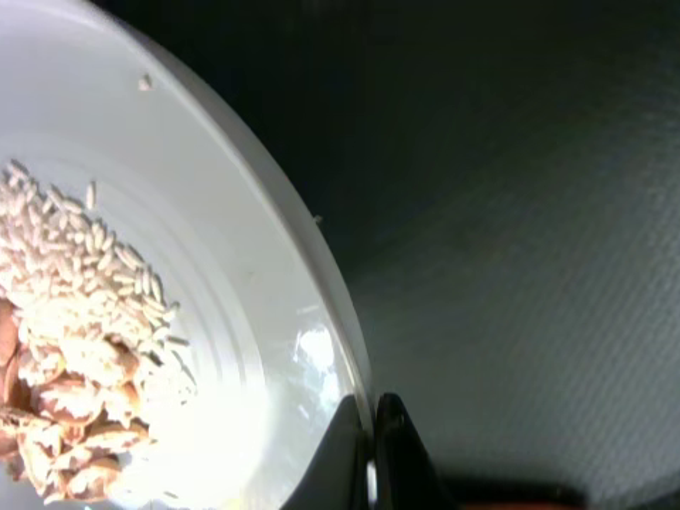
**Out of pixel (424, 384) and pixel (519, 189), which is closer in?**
pixel (519, 189)

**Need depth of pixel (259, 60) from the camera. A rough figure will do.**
163 mm

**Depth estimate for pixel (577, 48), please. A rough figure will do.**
145 mm

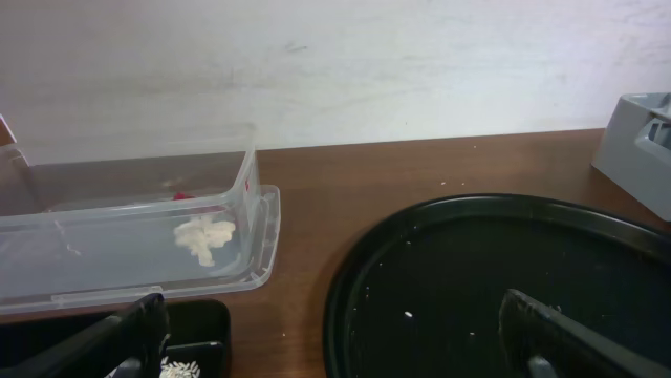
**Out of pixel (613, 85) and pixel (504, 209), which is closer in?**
pixel (504, 209)

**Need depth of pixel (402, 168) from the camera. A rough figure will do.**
532 mm

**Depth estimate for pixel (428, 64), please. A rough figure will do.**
561 mm

